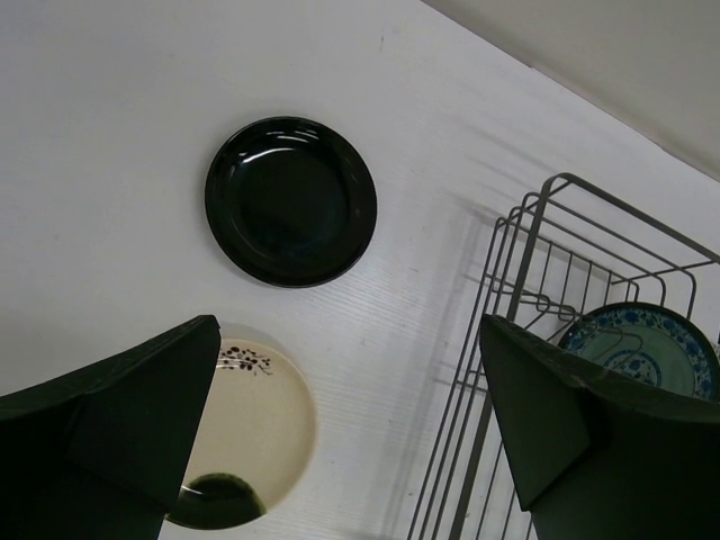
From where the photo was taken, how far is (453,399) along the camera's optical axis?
17.42 inches

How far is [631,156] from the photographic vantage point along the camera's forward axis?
552 mm

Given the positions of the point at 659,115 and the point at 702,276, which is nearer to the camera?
the point at 659,115

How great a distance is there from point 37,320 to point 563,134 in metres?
0.551

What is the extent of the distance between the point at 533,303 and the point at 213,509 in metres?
0.370

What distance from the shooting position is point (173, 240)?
36.1cm

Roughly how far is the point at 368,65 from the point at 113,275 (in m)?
0.302

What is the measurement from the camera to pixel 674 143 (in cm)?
56.8

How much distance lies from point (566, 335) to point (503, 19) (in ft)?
1.139

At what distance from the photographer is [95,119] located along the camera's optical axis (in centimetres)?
34.6

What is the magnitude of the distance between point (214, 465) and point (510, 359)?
32.1 cm

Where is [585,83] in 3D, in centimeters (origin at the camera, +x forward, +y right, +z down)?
(51.5, 26.3, -22.8)

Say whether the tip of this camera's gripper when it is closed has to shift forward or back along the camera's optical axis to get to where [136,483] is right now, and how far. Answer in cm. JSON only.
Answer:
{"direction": "back", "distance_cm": 5.5}

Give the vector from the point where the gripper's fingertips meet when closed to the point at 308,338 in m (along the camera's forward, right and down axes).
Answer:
(0.246, -0.043, 0.039)

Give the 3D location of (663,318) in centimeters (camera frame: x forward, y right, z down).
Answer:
(42.0, 28.9, 4.1)

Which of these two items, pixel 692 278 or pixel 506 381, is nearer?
pixel 506 381

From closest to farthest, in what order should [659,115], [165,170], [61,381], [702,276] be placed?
[61,381] < [165,170] < [659,115] < [702,276]

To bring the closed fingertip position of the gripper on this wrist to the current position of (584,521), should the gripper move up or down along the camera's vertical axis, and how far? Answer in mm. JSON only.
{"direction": "down", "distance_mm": 29}

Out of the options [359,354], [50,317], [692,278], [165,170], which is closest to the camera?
[50,317]

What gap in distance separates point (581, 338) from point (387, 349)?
0.714 feet

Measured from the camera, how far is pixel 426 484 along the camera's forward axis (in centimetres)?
42.6

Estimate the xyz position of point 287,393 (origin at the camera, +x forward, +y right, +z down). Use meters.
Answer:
(0.382, -0.066, 0.102)

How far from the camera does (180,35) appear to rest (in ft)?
1.223

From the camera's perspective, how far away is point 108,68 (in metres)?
0.352

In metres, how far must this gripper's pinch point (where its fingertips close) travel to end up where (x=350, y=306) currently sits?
0.262

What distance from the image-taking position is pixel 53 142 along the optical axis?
1.101 feet
